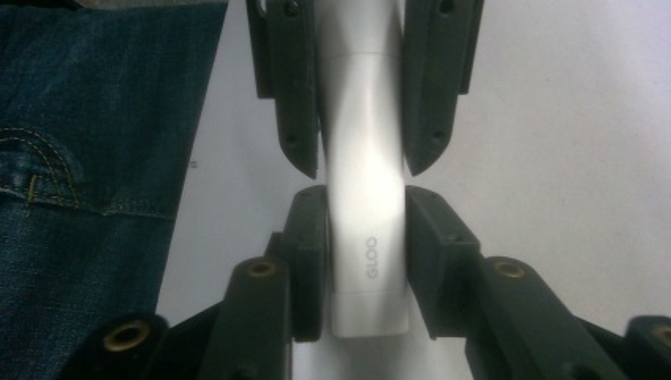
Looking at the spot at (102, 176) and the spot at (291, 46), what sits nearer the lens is the spot at (291, 46).
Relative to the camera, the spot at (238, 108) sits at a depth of 0.14 meters.
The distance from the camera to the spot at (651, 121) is 0.14 meters.
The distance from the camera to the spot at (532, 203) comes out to 0.13 meters.
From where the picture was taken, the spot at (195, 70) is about 0.22 meters away.
